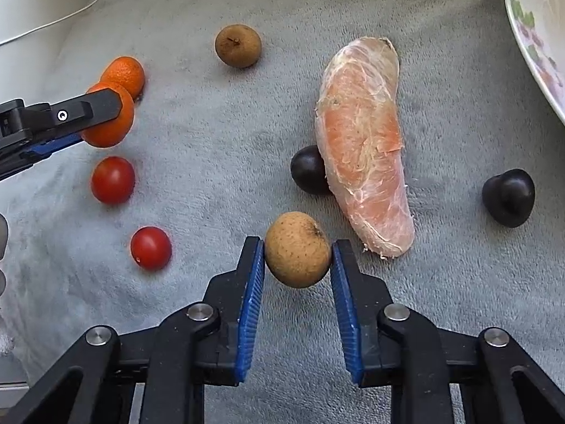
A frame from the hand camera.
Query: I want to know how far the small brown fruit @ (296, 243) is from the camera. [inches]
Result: 4.4 inches
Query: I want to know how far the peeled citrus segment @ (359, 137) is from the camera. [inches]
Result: 5.1 inches
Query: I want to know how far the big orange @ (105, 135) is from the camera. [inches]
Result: 6.9 inches
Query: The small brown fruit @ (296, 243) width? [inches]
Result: 0.9 inches
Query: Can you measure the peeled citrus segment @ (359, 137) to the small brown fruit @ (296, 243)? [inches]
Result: 1.9 inches
